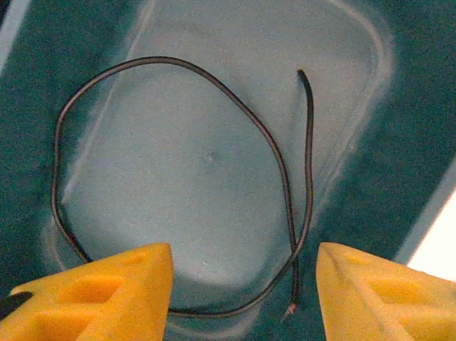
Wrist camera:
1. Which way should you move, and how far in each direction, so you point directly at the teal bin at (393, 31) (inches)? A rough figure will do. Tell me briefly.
3 inches to the right and 2 inches up.
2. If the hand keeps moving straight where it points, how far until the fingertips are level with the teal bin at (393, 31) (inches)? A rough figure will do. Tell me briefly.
Looks like 4 inches.
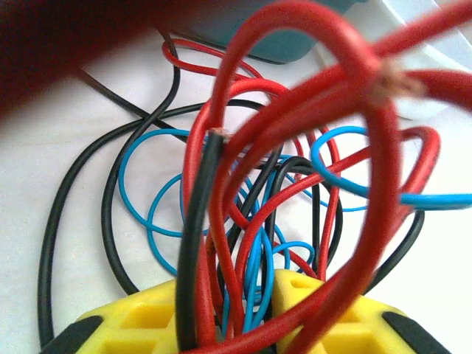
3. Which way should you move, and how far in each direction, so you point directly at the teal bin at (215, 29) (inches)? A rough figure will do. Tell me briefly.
1 inch to the left and 3 inches up.
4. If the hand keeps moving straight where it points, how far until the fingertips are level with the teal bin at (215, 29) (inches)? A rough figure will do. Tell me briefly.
Looks like 5 inches.
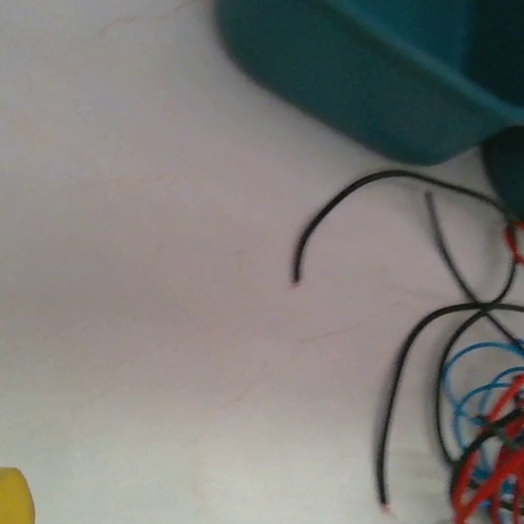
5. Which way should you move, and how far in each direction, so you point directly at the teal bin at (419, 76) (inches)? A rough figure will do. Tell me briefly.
2 inches to the right and 3 inches up.
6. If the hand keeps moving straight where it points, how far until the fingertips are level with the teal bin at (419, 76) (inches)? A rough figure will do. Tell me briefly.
Looks like 5 inches.
